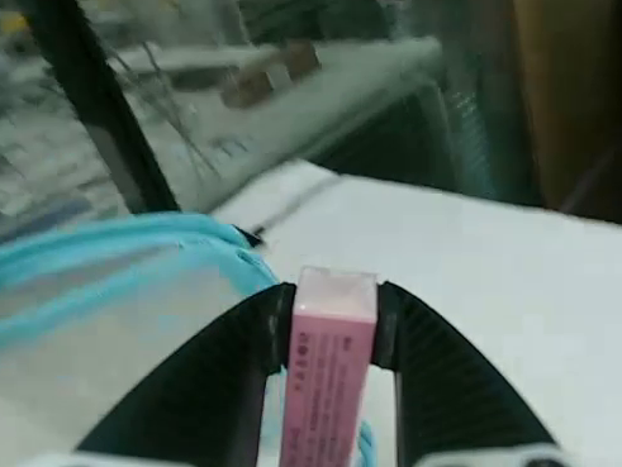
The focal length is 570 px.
what is distance of the point at <437, 4> to the camera
1. 91.9 cm 2. 148.4 cm 3. 56.9 cm 4. 35.2 cm
Answer: 1.
When you look at this picture and think about how far things are from the camera, which would you say is nearer, the point at <459, 104> or the point at <160, 153>?
1. the point at <459, 104> 2. the point at <160, 153>
Answer: 2.
I want to know how far the point at <459, 104> is from the point at <607, 334>.
1. 69.9 cm 2. 15.6 cm 3. 33.1 cm
Answer: 1.
I'm wondering how far the point at <160, 153> is from the point at <437, 4>.
1. 35.7 cm 2. 53.1 cm
Answer: 2.
